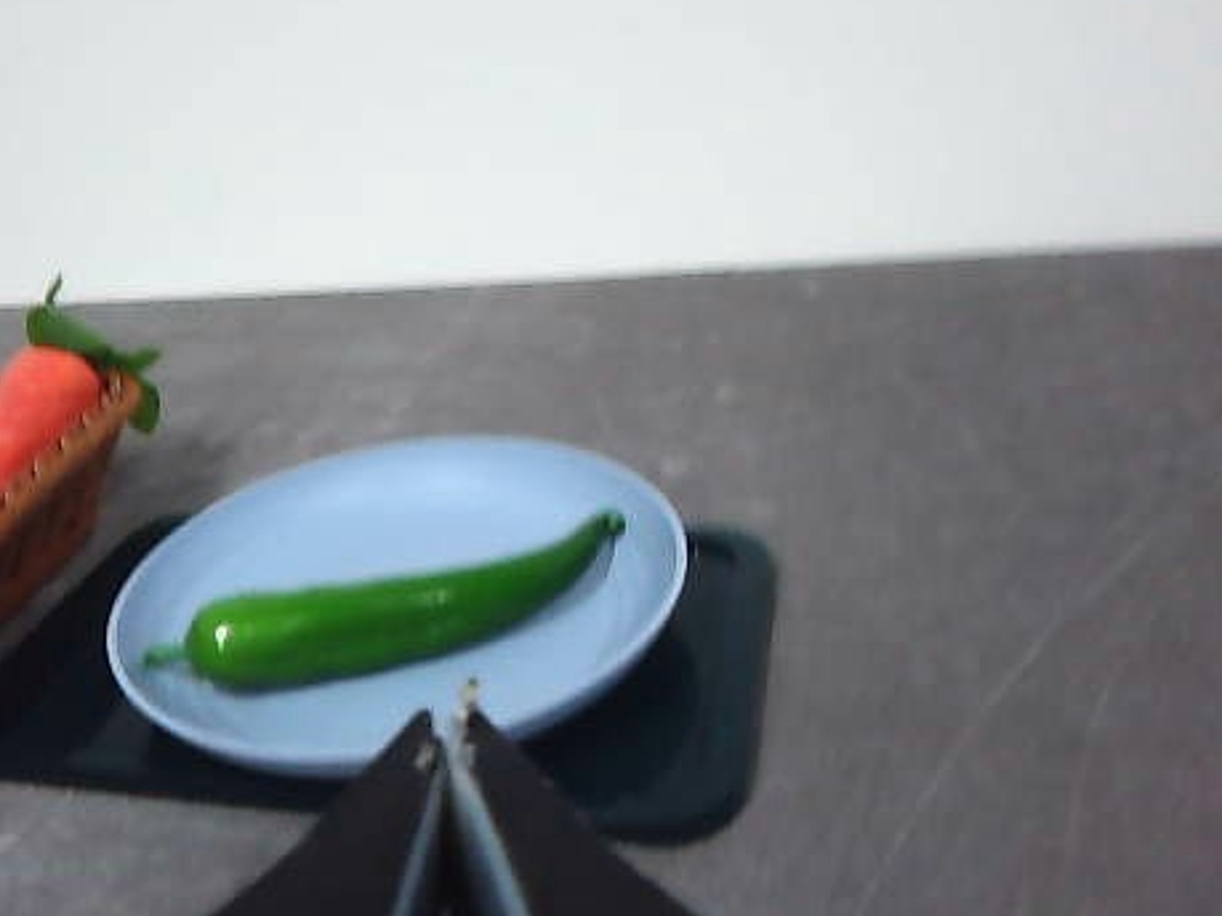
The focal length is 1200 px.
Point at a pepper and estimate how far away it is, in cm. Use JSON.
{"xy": [387, 613], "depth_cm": 39.1}
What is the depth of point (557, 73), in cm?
69.6
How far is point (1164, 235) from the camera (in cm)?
65.1
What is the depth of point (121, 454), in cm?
61.5
